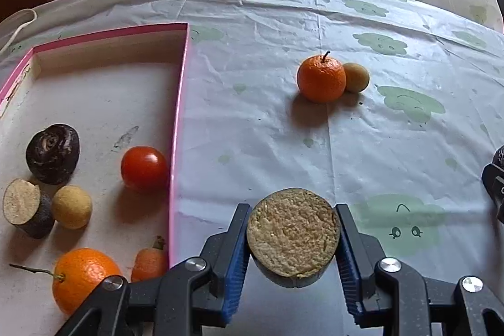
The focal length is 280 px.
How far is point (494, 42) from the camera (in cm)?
37.9
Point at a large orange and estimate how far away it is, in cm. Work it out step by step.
Pixel: (321, 76)
Edge pixels: (313, 55), (328, 101)
Apparent size = √((328 - 313)² + (101 - 55)²) = 48 px
Actual size ≈ 3.7 cm
Distance = focal length × actual size / apparent size = 280 × 3.7 / 48 = 21.6 cm
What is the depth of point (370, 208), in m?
0.166
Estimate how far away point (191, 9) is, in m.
0.296
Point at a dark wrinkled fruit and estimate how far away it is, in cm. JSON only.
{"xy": [53, 150], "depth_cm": 13.1}
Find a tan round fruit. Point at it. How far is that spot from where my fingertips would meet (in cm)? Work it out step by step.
Where the fingertips would meet: at (291, 209), depth ≈ 13.1 cm
Tan round fruit: at (357, 74), depth ≈ 22.3 cm
Forward = object depth - fingertip depth = 22.3 - 13.1 = 9.2 cm
Right of the fingertips ≈ 5.4 cm
Down from the fingertips ≈ -8.6 cm
Straight-line distance = √(forward² + right² + down²) = √(9.2² + 5.4² + (-8.6)²) = 13.7 cm
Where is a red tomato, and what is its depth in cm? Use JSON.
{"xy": [144, 169], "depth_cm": 13.5}
